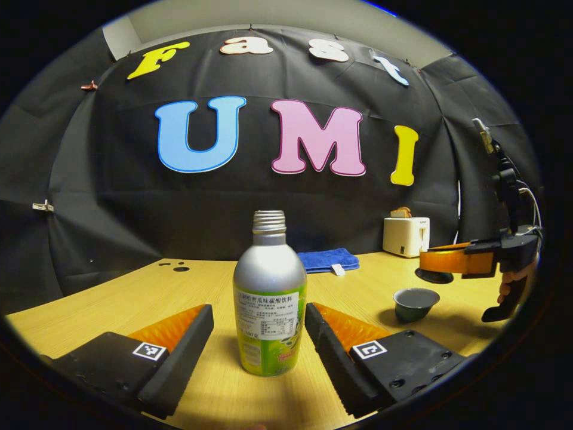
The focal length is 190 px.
Input: Which one's nearer, the wooden table at (163, 292) or the spot at pixel (119, 139)? Answer in a sentence.
Output: Checking the wooden table at (163, 292) against the spot at pixel (119, 139), the one with less depth is the wooden table at (163, 292).
Input: Estimate, in the real 3D scene, the distance from the spot at pixel (119, 139) to the wooden table at (163, 292). Roughly is fine. Answer in a sentence.
Output: The spot at pixel (119, 139) and the wooden table at (163, 292) are 24 inches apart.
Input: Checking: how far is the spot at pixel (365, 151) from my camera right now? Roughly is fine. Answer in a sentence.
Output: From where the picture was taken, the spot at pixel (365, 151) is about 24 inches away.
Input: Hey, which is nearer the camera, the spot at pixel (407, 224) or the spot at pixel (204, 141)? Answer in a sentence.
Output: Comparing how far the spot at pixel (407, 224) and the spot at pixel (204, 141) are from the camera, the nearer is the spot at pixel (204, 141).
Input: Give me the depth of the spot at pixel (338, 119). Roughly is fine. Answer in a sentence.
Output: The spot at pixel (338, 119) lies at roughly 22 inches from the camera.
Input: What's the depth to the spot at pixel (330, 230)? Roughly is fine. Answer in a sentence.
Output: From the viewpoint of this photo, the spot at pixel (330, 230) is 26 inches away.
Input: So how far away from us is the spot at pixel (353, 91) in this picture? Roughly is fine. Answer in a sentence.
Output: The spot at pixel (353, 91) appears at a camera distance of 22 inches.
